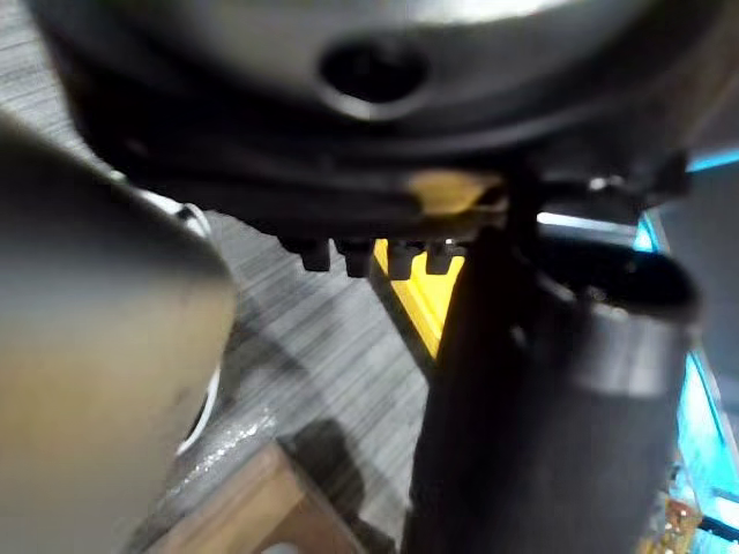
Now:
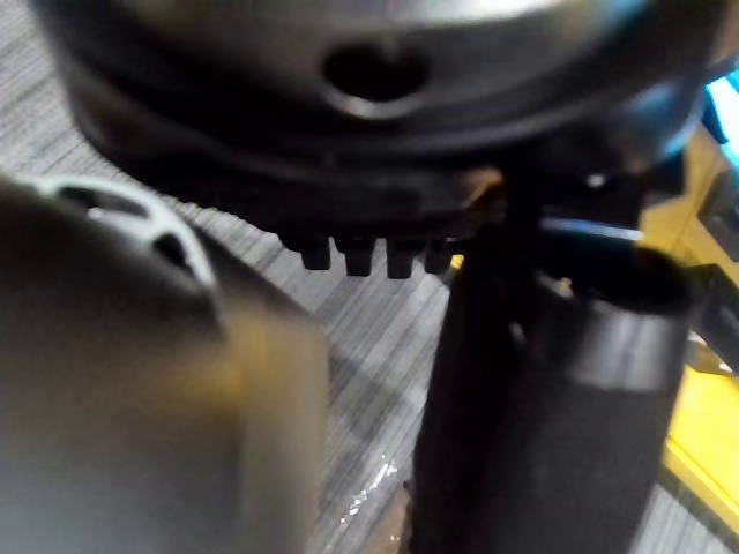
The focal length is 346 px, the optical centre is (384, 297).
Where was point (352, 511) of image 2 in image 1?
[220, 453]
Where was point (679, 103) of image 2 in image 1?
on the gripper
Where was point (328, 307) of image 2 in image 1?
[252, 261]
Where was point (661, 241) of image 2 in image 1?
hidden
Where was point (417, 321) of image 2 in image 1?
[330, 298]
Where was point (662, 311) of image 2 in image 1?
on the gripper
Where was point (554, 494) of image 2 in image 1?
on the gripper
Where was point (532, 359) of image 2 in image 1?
on the gripper
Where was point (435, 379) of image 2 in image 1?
on the gripper
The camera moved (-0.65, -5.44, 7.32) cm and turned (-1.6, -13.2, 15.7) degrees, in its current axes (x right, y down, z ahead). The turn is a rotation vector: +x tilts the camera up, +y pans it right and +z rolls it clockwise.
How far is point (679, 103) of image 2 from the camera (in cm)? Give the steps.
Match in image 1: it moves with the camera, so can't triangulate
Depth by eye ≈ 4.3 cm
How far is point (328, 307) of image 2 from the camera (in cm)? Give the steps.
Match in image 1: (252, 261)
Lens distortion: small
Without the rotation = (252, 261) rotated by (1.6, 13.2, -15.7) degrees = (331, 278)
Parallax in y = 278 − 307 = -29 px
Pixels from centre = 278 − 297 = -19 px
Depth = (focal length × move down − pixels from centre × move ahead) ÷ parallax = (346 × (-5.44) − (-19) × 7.32) ÷ (-29) = (-1882.24 − (-139.08)) ÷ (-29) = -1743.16 ÷ (-29) = 60.1 cm
